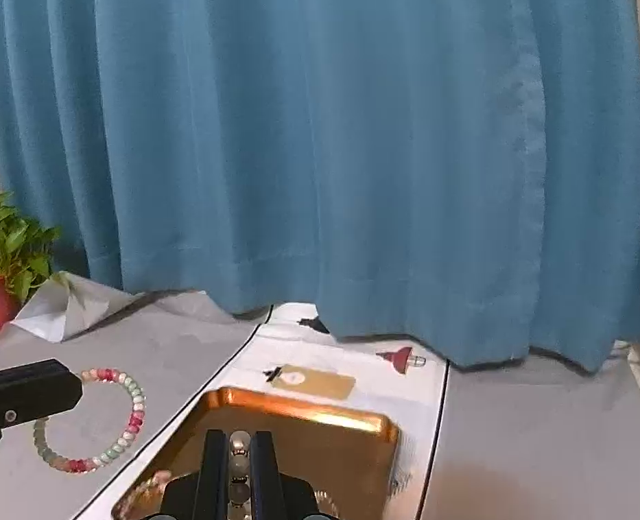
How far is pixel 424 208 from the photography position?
0.561m

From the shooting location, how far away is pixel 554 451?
41.8 centimetres

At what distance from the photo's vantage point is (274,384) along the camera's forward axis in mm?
568

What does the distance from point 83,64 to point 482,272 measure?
0.770m

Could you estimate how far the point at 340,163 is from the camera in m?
0.564

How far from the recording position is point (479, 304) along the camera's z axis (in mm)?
533

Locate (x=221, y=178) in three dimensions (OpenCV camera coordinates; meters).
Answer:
(-0.151, -0.132, 0.651)

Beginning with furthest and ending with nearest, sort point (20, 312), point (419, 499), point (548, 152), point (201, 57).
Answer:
point (20, 312), point (201, 57), point (548, 152), point (419, 499)

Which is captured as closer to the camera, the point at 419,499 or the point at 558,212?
the point at 419,499

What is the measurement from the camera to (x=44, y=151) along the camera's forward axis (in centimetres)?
74.0

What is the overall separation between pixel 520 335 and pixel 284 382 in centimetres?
34.2

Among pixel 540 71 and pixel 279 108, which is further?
pixel 279 108

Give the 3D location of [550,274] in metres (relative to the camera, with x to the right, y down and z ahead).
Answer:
(0.326, 0.006, 0.532)

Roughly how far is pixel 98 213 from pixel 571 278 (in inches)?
32.77

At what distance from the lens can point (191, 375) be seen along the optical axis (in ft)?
1.924

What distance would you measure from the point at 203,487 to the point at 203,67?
651 millimetres

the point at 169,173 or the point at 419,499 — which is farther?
the point at 169,173

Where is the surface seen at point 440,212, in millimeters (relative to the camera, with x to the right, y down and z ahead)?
(161, -66, 546)

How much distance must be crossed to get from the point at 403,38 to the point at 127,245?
1.980ft

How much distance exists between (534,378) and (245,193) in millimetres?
534

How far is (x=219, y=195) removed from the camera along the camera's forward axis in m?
0.671

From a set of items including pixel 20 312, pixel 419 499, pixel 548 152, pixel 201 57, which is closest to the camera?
pixel 419 499

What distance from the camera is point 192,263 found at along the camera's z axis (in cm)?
79.6
